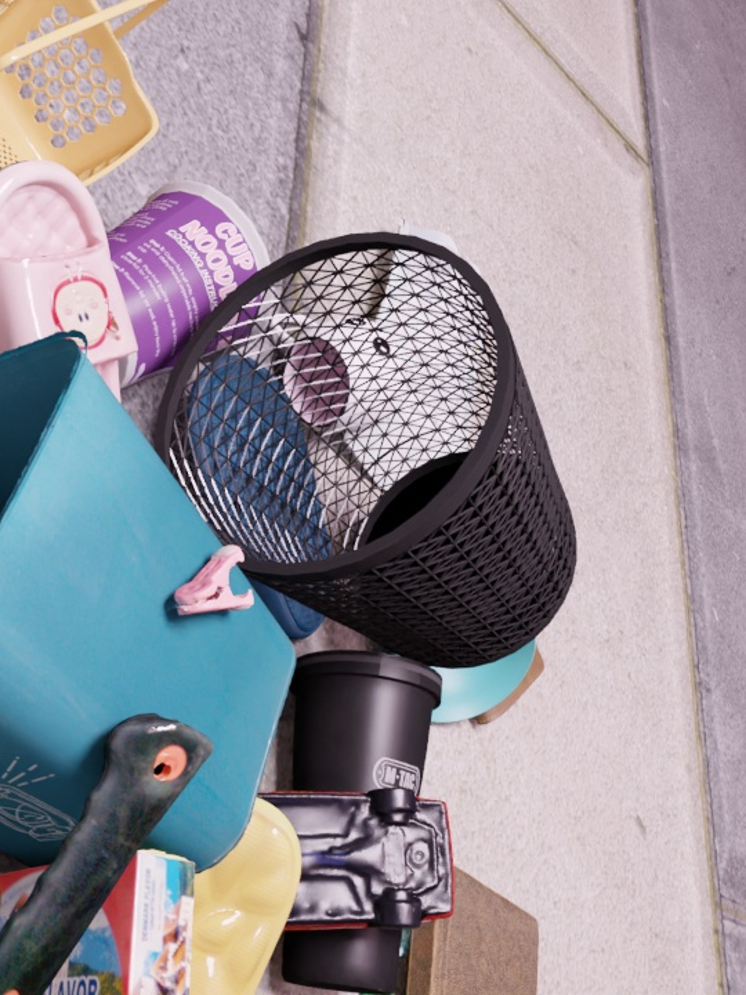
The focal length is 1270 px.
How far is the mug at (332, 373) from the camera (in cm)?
99.4
